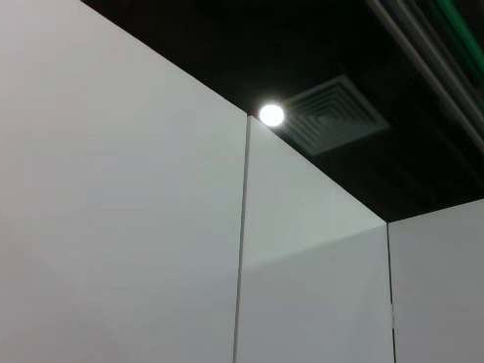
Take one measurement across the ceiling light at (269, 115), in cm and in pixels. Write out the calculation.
True size ≈ 14.5 cm
Edges: (260, 115), (284, 115)
Apparent size = 284 − 260 = 24 px
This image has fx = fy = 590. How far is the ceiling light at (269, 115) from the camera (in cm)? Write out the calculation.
Distance from the camera = focal length × true size / apparent size = 590 × 14.5 / 24 = 356.5 cm
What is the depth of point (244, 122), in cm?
82.5
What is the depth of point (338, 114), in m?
3.587
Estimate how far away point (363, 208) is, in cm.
107.6
